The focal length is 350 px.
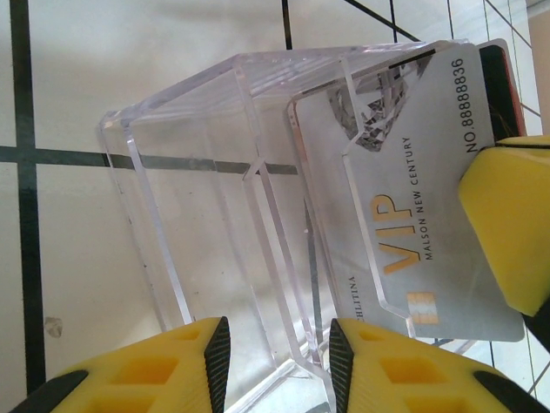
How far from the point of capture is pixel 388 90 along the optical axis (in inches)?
4.00

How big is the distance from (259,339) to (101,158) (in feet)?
0.273

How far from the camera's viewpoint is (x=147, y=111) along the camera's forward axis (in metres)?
0.109

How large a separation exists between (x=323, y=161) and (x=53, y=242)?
3.21 inches

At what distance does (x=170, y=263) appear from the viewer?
0.109 meters

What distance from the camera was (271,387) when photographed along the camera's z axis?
0.130 m

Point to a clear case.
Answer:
(197, 198)

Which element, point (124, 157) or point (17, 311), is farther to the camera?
point (124, 157)

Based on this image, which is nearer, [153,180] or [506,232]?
[506,232]

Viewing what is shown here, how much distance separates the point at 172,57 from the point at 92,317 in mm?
86

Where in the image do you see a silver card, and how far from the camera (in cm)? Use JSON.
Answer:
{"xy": [406, 171], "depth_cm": 10.4}

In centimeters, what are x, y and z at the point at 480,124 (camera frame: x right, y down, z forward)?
(5.7, -2.3, 9.5)

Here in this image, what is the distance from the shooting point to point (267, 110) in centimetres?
13.2

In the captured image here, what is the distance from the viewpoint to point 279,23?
154 mm

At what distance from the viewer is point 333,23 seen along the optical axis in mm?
181

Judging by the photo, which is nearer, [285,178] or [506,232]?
[506,232]

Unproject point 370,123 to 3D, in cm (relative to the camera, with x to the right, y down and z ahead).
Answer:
(2.9, -2.5, 10.4)

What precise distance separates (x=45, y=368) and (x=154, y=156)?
64 millimetres

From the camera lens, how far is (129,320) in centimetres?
9.9
